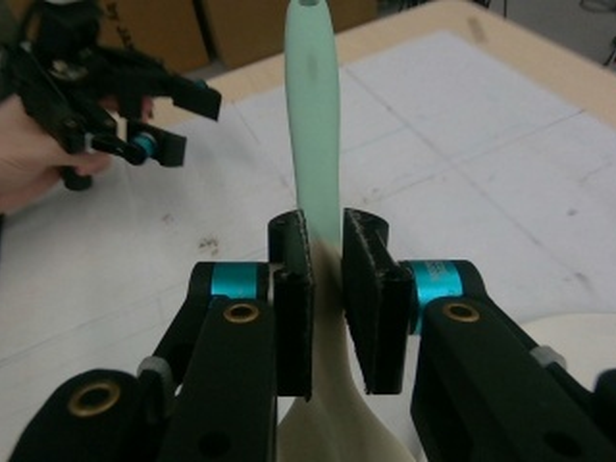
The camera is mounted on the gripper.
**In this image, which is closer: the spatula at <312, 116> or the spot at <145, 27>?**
spatula at <312, 116>

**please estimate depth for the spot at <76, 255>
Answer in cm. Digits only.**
32.6

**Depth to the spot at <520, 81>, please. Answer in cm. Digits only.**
41.0

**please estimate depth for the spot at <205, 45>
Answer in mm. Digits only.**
1733

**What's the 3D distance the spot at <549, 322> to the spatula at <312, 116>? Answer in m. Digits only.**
0.194

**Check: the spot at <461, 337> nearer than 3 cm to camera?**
Nope

